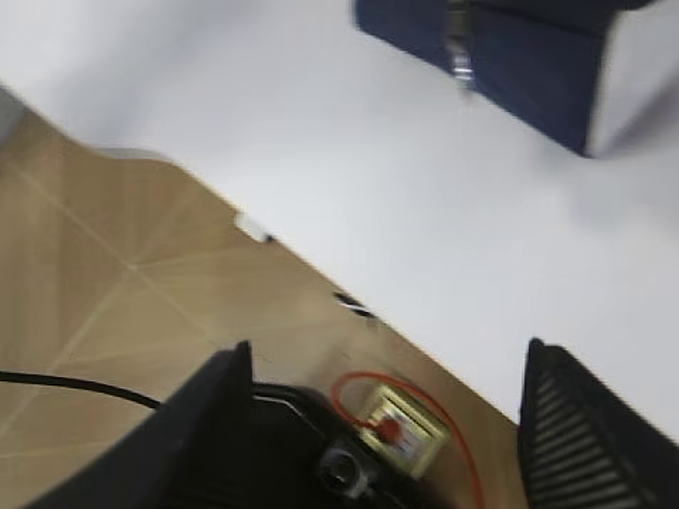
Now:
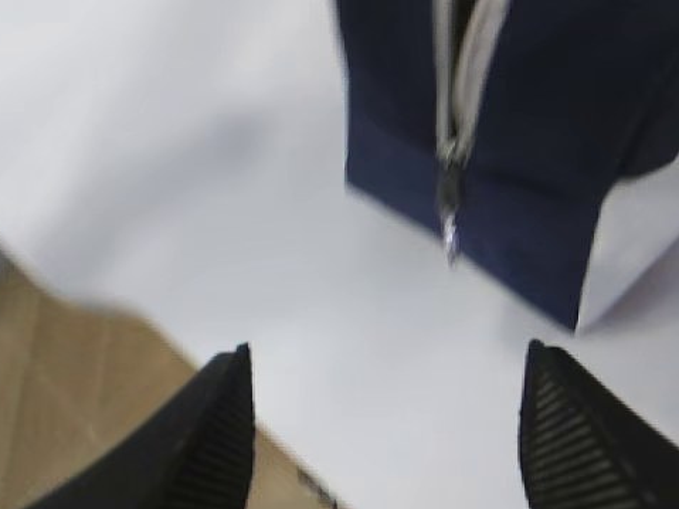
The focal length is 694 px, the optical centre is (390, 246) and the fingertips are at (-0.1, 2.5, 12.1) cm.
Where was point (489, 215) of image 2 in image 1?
[501, 48]
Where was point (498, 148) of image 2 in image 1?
out of view
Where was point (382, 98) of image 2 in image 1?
out of view
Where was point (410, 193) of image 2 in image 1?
[416, 30]
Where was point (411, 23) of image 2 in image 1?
out of view
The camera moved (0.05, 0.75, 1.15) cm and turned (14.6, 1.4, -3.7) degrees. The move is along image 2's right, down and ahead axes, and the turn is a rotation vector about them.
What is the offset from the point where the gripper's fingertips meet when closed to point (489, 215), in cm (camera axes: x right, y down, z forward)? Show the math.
In image 1: (501, 48)
Lens distortion: small, but there's too little parallax to triangulate reliably
Estimated depth ≈ 27.8 cm
Right of the camera = (x − centre x) × depth / focal length = (489 − 390) × 27.8 / 694 = 4.0 cm
Down from the camera = (y − centre y) × depth / focal length = (215 − 246) × 27.8 / 694 = -1.2 cm
Offset = (right, down, depth) − fingertips = (4.0, -1.2, 27.8) − (-0.1, 2.5, 12.1) = (4.1, -3.7, 15.7) cm
Would closing now pinch that exact spot? no
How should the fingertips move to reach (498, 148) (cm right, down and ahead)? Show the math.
In image 1: out of view, so can't triangulate
Estimated depth ≈ 23.9 cm
Right of the camera = (x − centre x) × depth / focal length = (498 − 390) × 23.9 / 694 = 3.7 cm
Down from the camera = (y − centre y) × depth / focal length = (148 − 246) × 23.9 / 694 = -3.4 cm
Offset = (right, down, depth) − fingertips = (3.7, -3.4, 23.9) − (-0.1, 2.5, 12.1) = (3.8, -5.9, 11.8) cm
Would closing now pinch that exact spot? no
